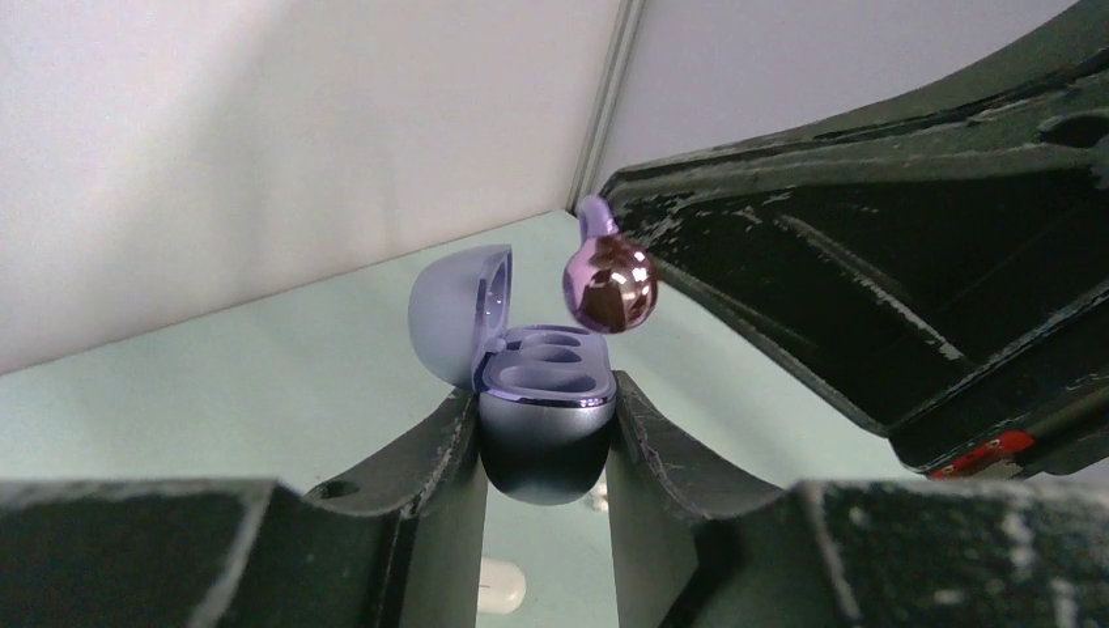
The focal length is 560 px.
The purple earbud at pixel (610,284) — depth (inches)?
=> Estimated at 4.1 inches.
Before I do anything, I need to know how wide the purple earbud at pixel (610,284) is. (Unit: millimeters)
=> Somewhere near 16 millimeters.
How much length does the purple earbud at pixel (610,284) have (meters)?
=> I'd guess 0.023 meters.
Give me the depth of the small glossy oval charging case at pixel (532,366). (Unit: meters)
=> Approximately 0.112 meters.
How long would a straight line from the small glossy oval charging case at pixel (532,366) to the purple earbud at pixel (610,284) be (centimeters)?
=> Best guess: 2.3 centimeters.
